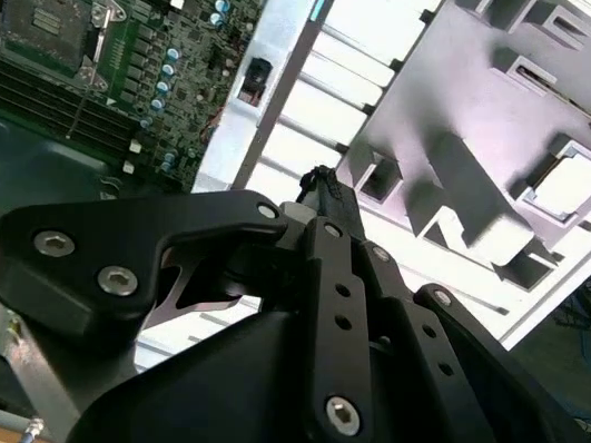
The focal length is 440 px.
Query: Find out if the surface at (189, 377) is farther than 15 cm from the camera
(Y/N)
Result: N
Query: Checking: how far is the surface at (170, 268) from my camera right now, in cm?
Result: 9.9
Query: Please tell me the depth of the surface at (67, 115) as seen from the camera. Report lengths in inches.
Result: 13.9
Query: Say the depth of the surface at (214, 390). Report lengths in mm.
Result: 68
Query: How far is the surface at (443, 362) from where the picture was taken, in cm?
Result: 8.8
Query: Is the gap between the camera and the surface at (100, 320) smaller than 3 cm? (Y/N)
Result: N
